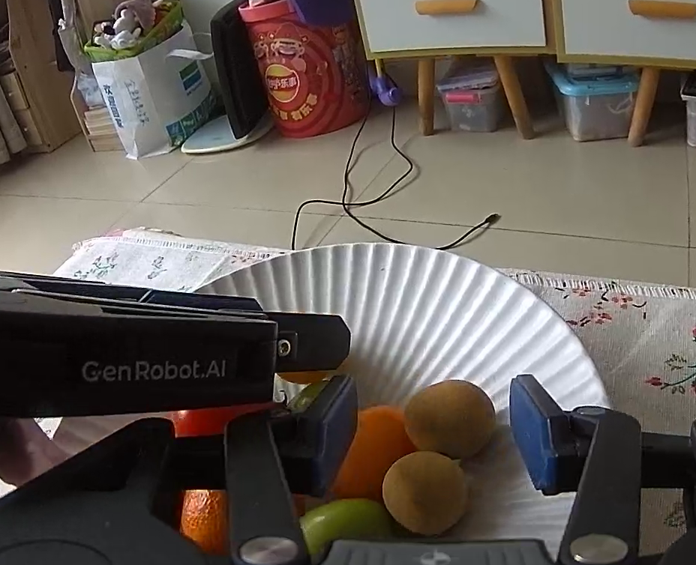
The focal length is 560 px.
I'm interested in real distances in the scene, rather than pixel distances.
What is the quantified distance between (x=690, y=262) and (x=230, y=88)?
1023mm

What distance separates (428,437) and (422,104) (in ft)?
3.394

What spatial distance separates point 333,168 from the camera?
113.4 centimetres

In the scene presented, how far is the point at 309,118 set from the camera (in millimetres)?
1256

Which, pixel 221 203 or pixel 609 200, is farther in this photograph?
pixel 221 203

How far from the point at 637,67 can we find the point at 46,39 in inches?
76.70

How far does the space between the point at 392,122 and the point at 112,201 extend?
72.9 cm

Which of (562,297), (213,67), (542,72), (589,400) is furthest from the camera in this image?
(213,67)

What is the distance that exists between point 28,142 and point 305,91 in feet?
4.428

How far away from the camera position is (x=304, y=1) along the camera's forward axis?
106.0 cm

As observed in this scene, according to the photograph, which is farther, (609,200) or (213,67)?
(213,67)

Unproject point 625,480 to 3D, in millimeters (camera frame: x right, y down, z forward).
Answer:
(38, 28, 68)

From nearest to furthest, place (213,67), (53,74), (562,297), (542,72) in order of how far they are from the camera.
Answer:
(562,297)
(542,72)
(213,67)
(53,74)

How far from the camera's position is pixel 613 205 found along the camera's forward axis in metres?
0.818

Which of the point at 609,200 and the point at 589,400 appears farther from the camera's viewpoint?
the point at 609,200

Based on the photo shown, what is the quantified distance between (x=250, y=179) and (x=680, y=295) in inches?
42.21

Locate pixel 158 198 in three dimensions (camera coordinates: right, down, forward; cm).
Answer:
(-45.2, -19.1, 126.2)

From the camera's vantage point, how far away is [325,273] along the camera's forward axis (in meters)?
0.245

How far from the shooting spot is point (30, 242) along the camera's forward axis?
51.85 inches

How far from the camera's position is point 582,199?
0.853 m

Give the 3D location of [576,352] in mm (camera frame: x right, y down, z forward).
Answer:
(71, 23, 165)

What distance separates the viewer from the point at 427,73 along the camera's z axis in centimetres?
105.2

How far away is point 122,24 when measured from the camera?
4.178 feet
